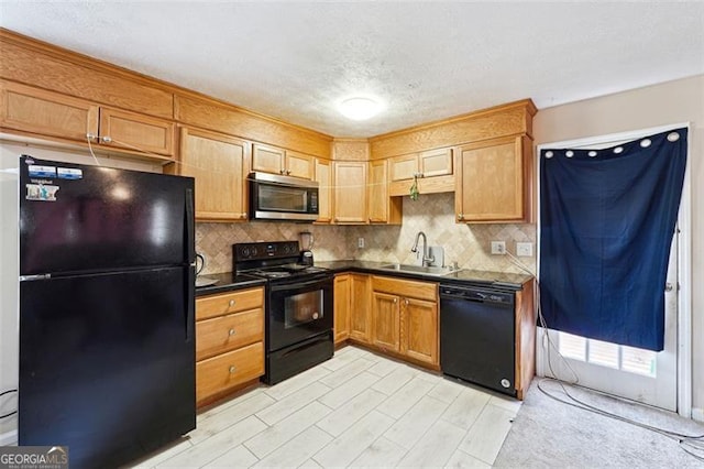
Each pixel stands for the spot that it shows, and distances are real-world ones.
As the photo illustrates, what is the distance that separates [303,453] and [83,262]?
5.35ft

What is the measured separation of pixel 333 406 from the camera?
2.40 meters

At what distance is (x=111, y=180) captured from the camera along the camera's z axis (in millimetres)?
1704

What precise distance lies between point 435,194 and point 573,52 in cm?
177

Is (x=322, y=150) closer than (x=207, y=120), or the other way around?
(x=207, y=120)

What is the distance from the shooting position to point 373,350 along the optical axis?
11.4 ft

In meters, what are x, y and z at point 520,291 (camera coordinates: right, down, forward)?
(1.30, 0.44, 2.42)

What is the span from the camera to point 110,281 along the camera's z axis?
1697 mm

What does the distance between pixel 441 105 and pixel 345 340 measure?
8.80 ft

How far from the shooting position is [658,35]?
1.76m

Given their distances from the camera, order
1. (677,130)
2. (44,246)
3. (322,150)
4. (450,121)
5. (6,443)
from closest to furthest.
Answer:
(44,246) → (6,443) → (677,130) → (450,121) → (322,150)

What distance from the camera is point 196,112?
8.30 ft

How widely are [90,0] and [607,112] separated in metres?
3.48

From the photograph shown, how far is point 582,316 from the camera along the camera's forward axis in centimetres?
260

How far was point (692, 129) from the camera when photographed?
7.32 ft

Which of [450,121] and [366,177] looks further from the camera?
[366,177]

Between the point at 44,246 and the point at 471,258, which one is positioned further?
the point at 471,258

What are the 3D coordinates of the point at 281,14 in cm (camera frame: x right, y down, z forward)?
(-36, -112, 160)

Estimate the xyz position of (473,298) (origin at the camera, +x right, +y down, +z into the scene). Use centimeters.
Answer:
(101, 54, 262)

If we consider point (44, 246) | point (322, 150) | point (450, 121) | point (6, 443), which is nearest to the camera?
point (44, 246)

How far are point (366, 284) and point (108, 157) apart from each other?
2.49 metres

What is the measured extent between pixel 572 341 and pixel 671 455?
0.94m

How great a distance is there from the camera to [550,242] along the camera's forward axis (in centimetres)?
275
